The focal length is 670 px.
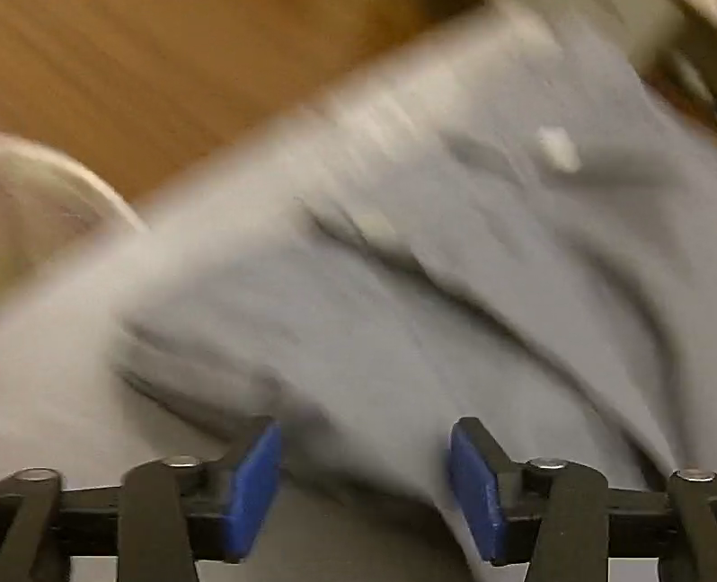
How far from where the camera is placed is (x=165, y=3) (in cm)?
122.9

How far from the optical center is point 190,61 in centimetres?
114.3

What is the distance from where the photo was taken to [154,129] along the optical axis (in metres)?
0.999

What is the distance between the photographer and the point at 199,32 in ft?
3.967

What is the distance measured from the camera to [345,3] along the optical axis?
1530mm

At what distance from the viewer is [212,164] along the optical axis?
1004mm

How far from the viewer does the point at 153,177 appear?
941mm

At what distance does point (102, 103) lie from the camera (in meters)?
0.987
